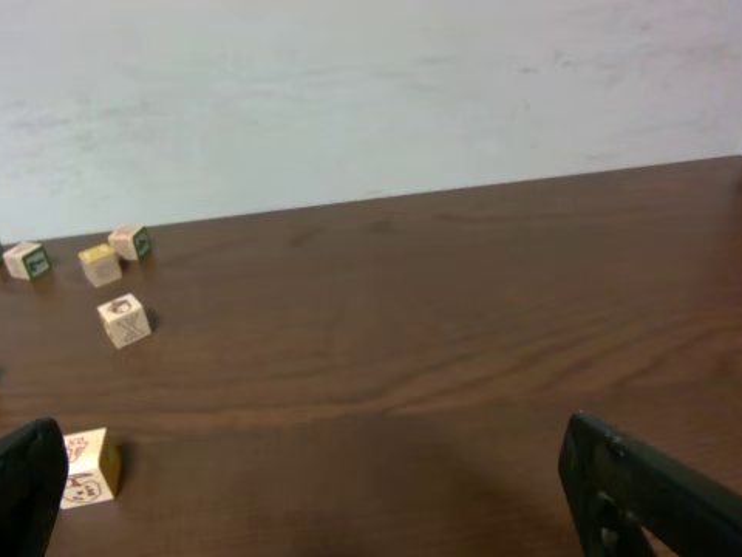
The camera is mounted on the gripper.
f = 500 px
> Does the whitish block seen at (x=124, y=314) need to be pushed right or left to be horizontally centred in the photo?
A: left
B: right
B
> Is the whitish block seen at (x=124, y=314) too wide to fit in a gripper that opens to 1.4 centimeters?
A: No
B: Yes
B
